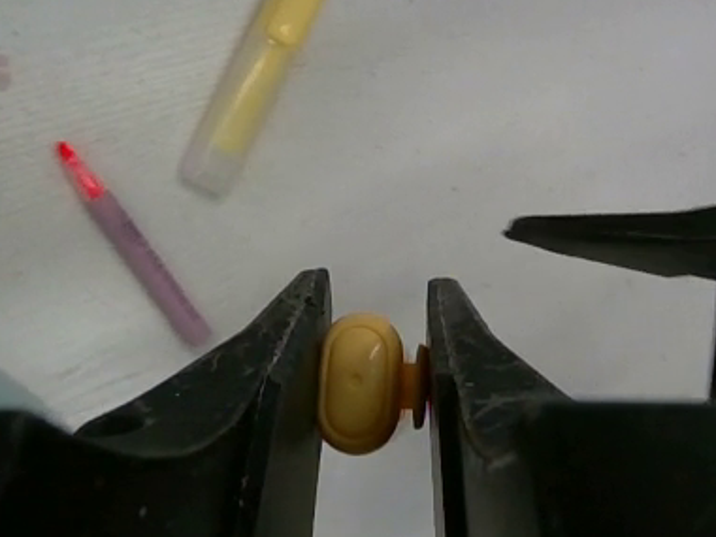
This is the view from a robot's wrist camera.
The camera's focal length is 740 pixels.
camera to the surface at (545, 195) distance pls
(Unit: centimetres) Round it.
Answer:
Looks like 43 centimetres.
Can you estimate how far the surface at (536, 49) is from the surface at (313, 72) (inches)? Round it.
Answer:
Estimated: 6 inches.
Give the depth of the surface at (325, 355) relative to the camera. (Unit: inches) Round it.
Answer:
5 inches or so.
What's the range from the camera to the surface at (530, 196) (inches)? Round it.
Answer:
Around 17 inches.
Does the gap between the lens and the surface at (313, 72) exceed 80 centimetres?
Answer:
No
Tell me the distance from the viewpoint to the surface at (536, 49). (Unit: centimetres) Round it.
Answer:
It's about 42 centimetres away.
